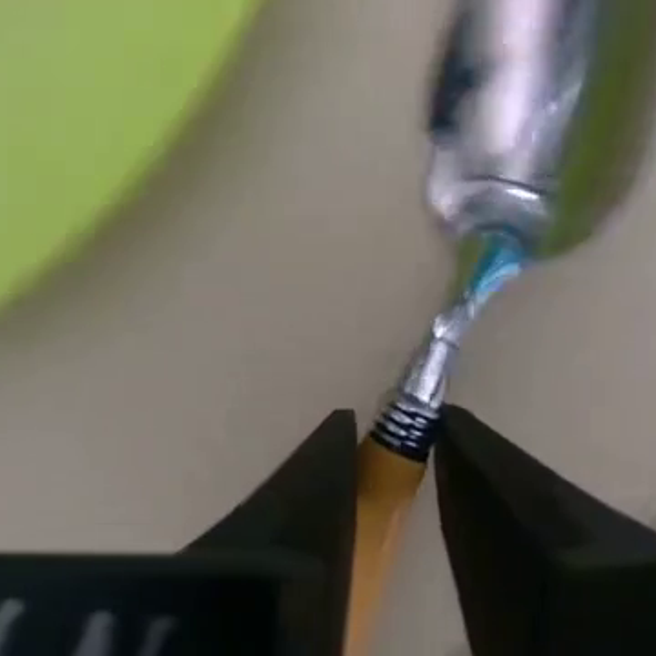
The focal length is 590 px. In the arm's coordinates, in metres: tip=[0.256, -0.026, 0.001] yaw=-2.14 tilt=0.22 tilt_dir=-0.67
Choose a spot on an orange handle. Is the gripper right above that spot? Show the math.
Orange handle: at (390, 474)
Spot straight below the gripper: (388, 429)
Gap right in the picture ~ -0.001 m
Gap up in the picture ~ -0.003 m
Picture right, in the arm's axes = (cos(yaw), sin(yaw)) = (cos(-2.14), sin(-2.14)) = (-0.539, -0.842)
Picture up, in the arm's axes = (-sin(yaw), cos(yaw)) = (0.842, -0.539)
Move = gap right * picture right + gap up * picture up = -0.001 * (-0.539, -0.842) + (-0.003) * (0.842, -0.539) = (-0.002, 0.002) m
Target = tip + move = (0.256, -0.026) + (-0.002, 0.002) = (0.254, -0.024) m
Distance to move = sqrt((-0.002)**2 + 0.002**2) = 0.003 m
Lined up (within 0.02 m)? 0.003 < 0.02, so yes
